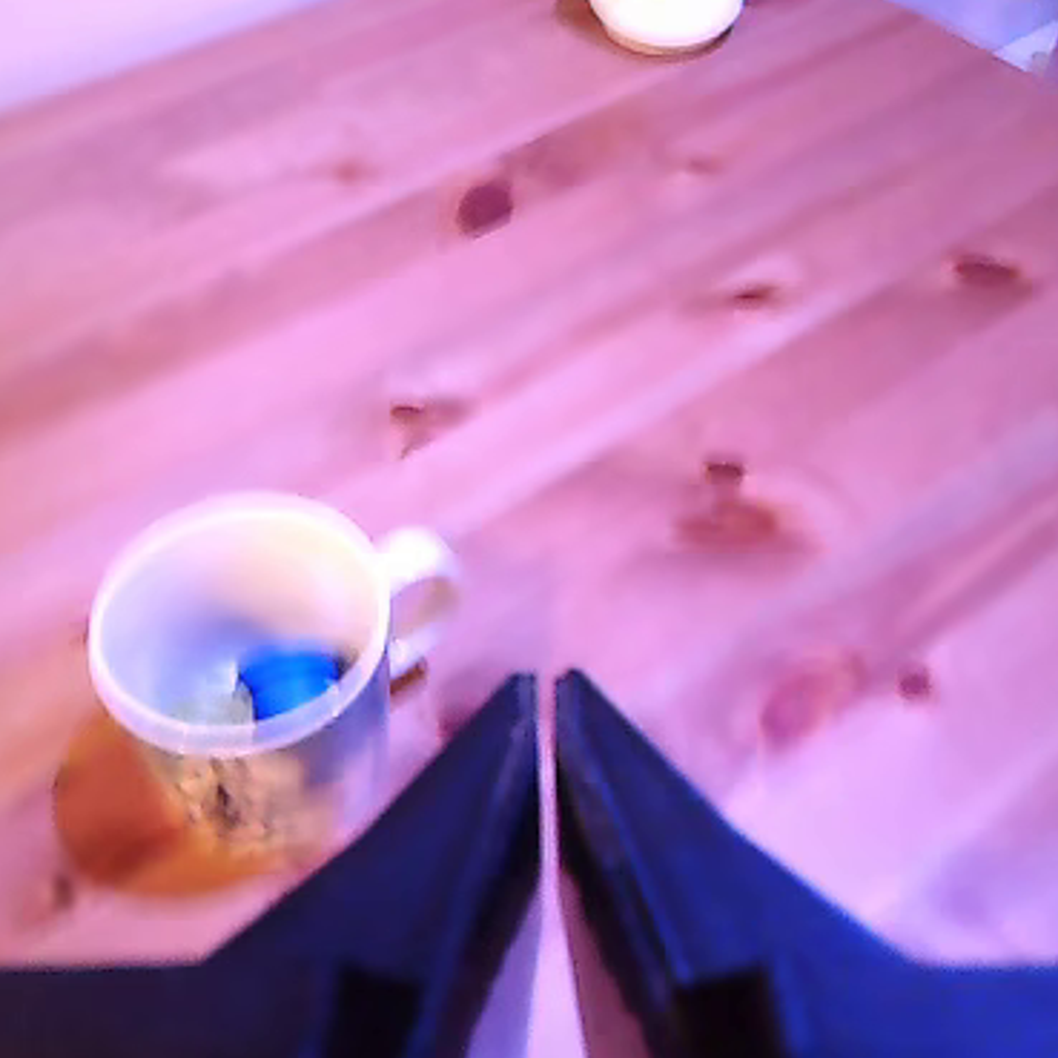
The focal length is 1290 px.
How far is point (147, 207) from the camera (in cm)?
62.1
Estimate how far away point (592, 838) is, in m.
0.095
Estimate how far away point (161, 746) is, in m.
0.349
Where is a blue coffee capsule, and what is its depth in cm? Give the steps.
Position in the image: (288, 678)
Opposite edges: (250, 693), (333, 655)
Size in pixels = sqrt((333 - 250)^2 + (693 - 655)^2) = 91 px
True size ≈ 2.9 cm
Depth = focal length * true size / size in pixels = 1290 * 2.9 / 91 = 41.1 cm
